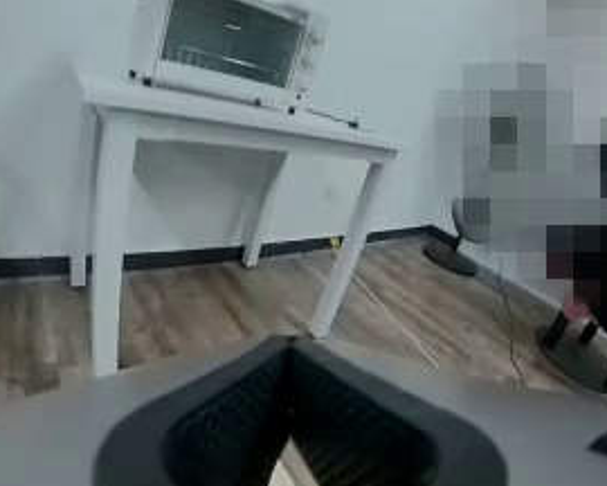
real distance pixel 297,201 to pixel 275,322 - 2 ft
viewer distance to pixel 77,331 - 3 ft
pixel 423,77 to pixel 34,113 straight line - 7 ft
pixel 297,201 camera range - 6 ft
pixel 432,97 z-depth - 7 ft
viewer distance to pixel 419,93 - 6 ft
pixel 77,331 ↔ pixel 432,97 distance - 8 ft
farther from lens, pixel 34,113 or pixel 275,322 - pixel 275,322
